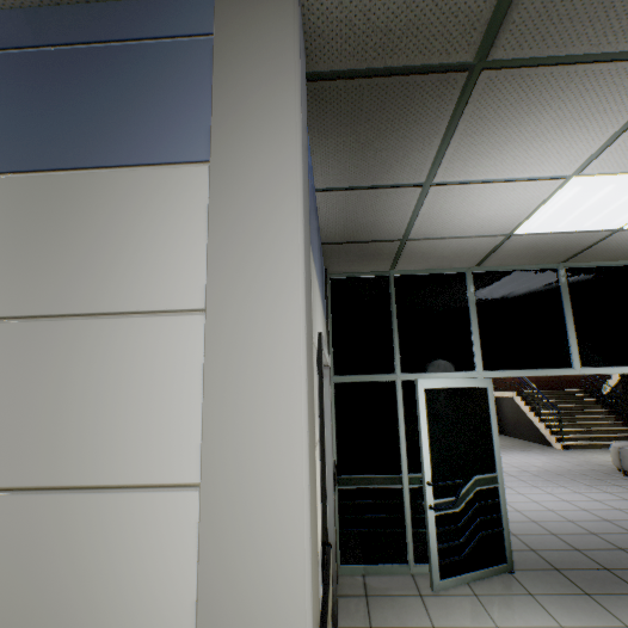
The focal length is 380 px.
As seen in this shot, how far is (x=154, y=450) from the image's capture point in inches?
42.9

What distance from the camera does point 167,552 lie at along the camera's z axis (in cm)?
103

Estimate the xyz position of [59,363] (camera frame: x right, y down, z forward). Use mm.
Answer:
(-767, 150, 1161)

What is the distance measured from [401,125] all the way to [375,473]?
3469mm

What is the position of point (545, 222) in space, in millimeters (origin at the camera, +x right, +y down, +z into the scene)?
(2055, -810, 3375)

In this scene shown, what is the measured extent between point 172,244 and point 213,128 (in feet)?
1.34

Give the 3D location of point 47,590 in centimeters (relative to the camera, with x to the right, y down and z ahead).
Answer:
(-72, 75, 103)

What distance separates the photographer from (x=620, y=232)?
11.9ft

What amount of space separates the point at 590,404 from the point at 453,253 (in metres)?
13.3

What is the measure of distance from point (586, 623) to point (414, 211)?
11.7ft

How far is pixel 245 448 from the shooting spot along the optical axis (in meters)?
1.05

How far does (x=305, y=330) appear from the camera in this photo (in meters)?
1.11

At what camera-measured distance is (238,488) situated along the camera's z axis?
1.03 meters

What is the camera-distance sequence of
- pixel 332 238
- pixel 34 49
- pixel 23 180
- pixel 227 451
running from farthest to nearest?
pixel 332 238
pixel 34 49
pixel 23 180
pixel 227 451

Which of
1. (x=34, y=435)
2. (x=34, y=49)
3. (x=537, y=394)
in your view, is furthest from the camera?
(x=537, y=394)

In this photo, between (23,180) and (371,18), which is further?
(371,18)

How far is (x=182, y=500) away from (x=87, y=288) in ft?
2.31

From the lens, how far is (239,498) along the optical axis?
102 centimetres

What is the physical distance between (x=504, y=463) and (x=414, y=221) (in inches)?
343

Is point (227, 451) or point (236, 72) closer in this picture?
point (227, 451)

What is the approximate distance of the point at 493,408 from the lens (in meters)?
4.21

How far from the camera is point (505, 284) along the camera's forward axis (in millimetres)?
4501

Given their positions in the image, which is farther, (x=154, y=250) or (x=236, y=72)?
(x=236, y=72)
